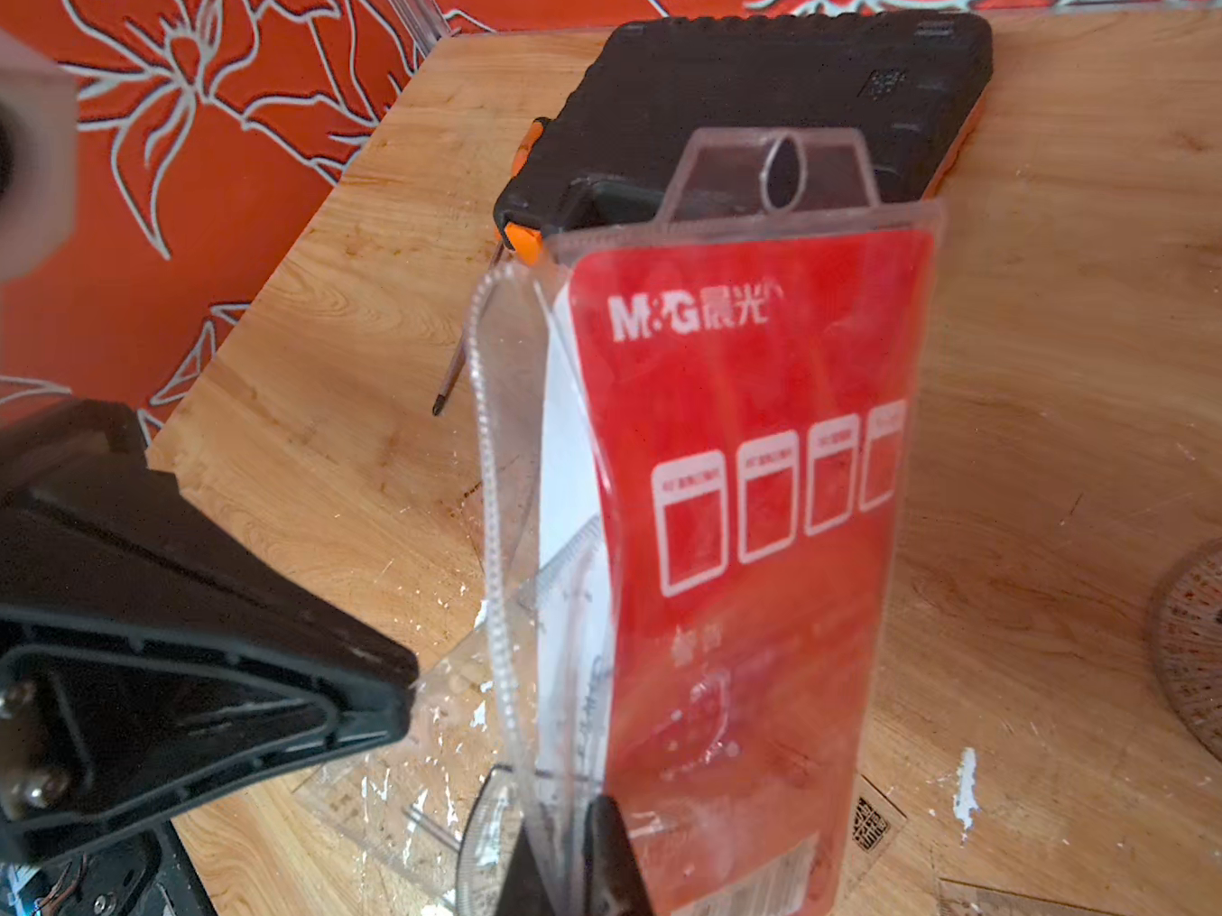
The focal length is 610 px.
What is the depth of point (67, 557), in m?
0.113
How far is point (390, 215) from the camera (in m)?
0.615
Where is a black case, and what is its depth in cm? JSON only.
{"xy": [890, 74], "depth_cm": 33.5}
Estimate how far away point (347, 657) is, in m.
0.116
